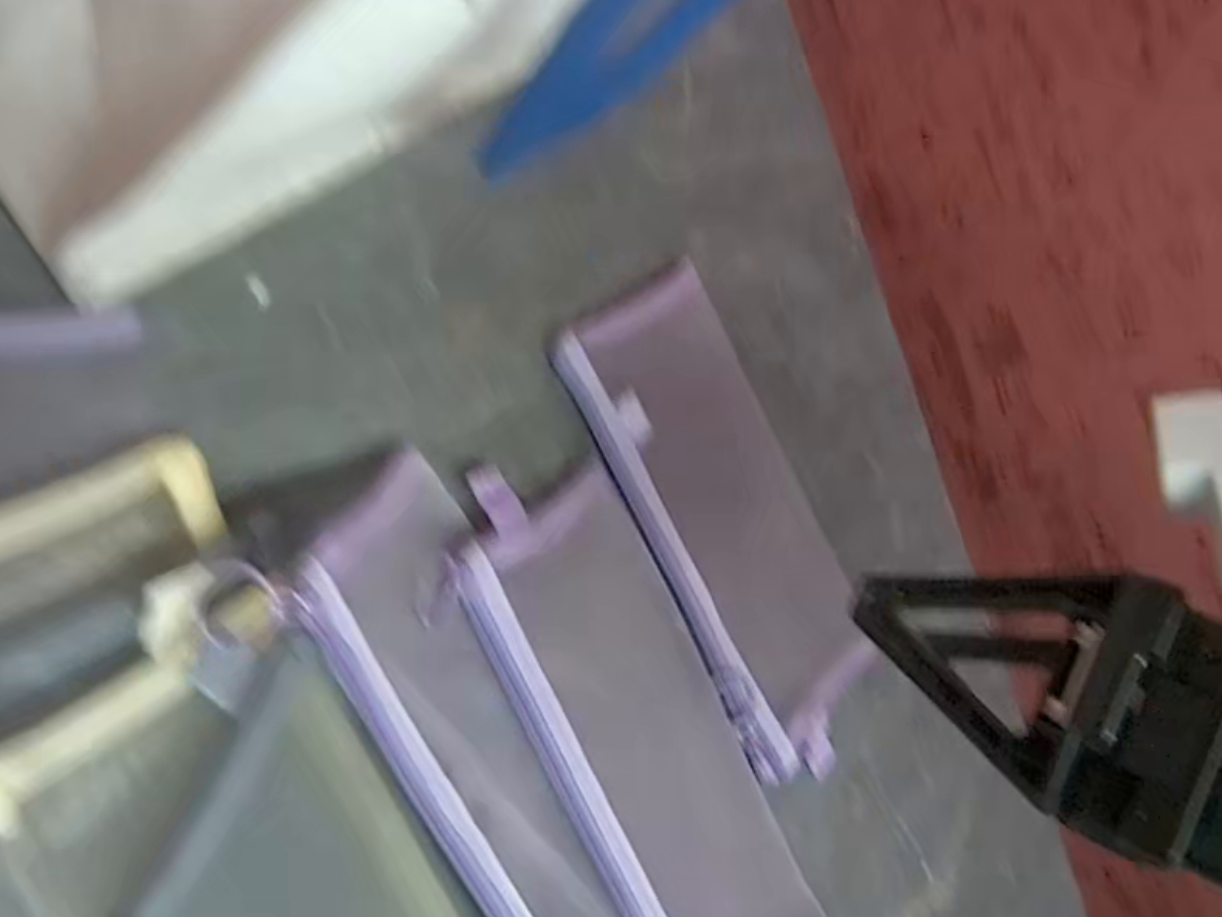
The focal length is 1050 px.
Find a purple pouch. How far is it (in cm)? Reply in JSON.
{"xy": [648, 357], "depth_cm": 51.8}
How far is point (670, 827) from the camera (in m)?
0.440
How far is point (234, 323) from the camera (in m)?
0.385
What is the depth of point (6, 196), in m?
0.342
